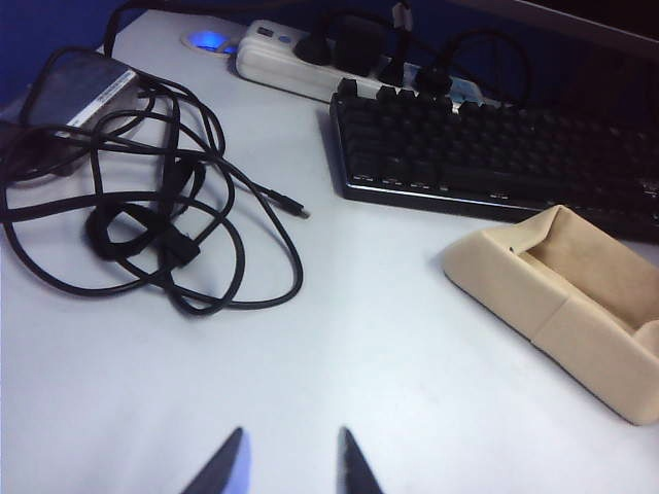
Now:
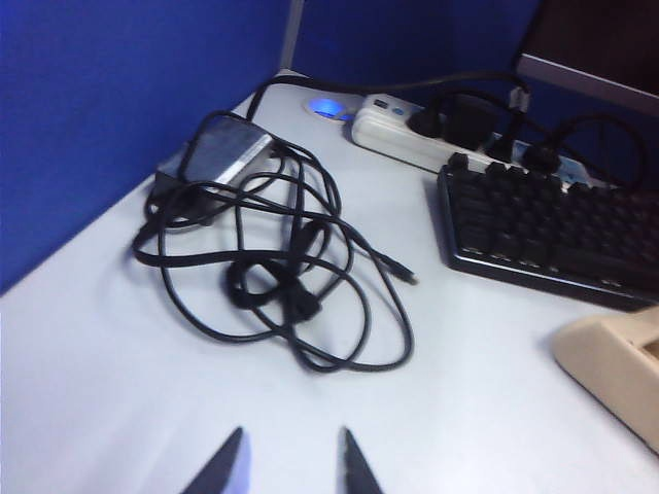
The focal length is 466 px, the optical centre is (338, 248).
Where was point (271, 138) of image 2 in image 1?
[135, 74]
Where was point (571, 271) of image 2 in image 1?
[461, 188]
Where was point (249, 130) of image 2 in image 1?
[109, 66]
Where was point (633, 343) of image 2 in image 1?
[514, 249]
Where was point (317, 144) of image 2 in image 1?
[199, 80]
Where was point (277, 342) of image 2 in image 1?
[151, 290]
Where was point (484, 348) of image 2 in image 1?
[376, 272]
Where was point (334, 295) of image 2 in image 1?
[212, 236]
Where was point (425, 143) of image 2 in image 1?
[315, 72]
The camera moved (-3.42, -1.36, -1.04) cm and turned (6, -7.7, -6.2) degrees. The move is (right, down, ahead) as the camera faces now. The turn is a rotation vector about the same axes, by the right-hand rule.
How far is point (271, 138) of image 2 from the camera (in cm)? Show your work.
Match in image 1: (135, 74)
Lens distortion: small
Corrected for the turn = (135, 74) rotated by (-6, 7.7, 6.2) degrees = (227, 118)
Parallax in x = 227 - 271 = -44 px
Pixels from centre = 227 - 338 = -111 px
Depth = (focal length * move right - pixels from centre * move ahead) / parallax = (466 * (-3.42) - (-111) * (-1.04)) / (-44) = (-1593.72 - 115.44) / (-44) = -1709.16 / (-44) = 38.8 cm
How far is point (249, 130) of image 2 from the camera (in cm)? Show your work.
Match in image 1: (109, 66)
Lens distortion: small
Corrected for the turn = (109, 66) rotated by (-6, 7.7, 6.2) degrees = (205, 110)
Parallax in x = 205 - 249 = -44 px
Pixels from centre = 205 - 338 = -133 px
Depth = (focal length * move right - pixels from centre * move ahead) / parallax = (466 * (-3.42) - (-133) * (-1.04)) / (-44) = (-1593.72 - 138.32) / (-44) = -1732.04 / (-44) = 39.4 cm
